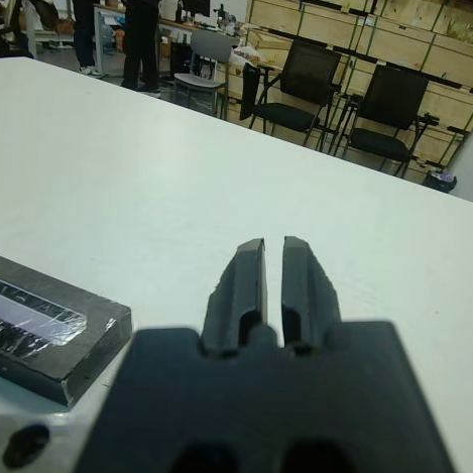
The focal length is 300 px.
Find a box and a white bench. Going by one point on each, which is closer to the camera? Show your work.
Box: at (36, 353), depth ≈ 15.5 cm
White bench: at (444, 279), depth ≈ 34.0 cm
Depths: 15.5 < 34.0
Answer: box
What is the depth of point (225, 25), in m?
3.035
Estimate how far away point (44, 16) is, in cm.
188.0
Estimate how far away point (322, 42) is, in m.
2.525
